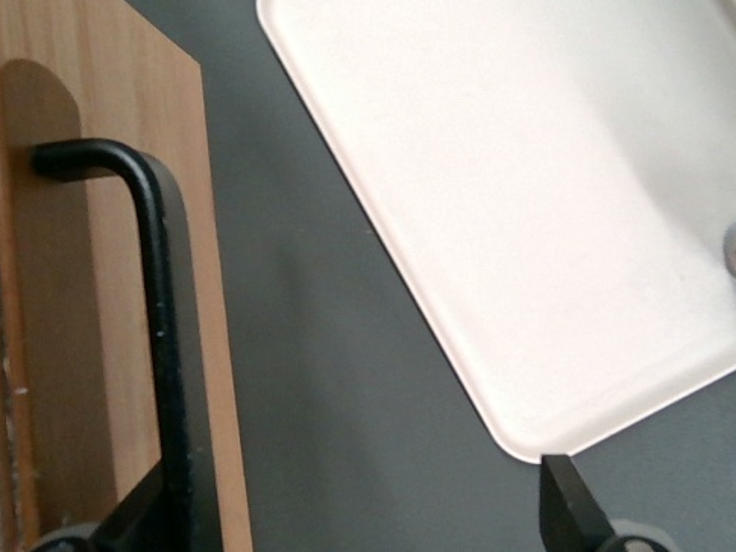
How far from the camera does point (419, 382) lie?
39.7 centimetres

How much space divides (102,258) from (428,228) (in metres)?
0.250

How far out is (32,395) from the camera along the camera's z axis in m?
0.134

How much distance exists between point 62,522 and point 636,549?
12.1 cm

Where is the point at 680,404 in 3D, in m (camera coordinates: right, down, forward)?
(0.201, 0.083, 0.366)

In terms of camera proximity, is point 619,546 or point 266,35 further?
point 266,35

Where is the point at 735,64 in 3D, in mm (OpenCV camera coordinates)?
(235, -135, 356)

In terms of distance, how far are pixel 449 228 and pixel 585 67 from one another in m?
0.138

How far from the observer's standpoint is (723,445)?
14.23 inches

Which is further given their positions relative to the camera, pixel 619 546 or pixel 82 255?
pixel 82 255

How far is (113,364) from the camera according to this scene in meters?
0.170

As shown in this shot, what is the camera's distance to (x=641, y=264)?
36.8 centimetres

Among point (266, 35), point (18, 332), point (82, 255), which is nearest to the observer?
point (18, 332)

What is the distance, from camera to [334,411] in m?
0.408

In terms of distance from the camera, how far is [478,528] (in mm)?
391

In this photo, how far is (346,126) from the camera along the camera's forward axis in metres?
0.401

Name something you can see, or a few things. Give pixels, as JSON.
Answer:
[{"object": "black wire handle", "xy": [166, 355]}]

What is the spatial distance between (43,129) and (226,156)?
0.879 feet
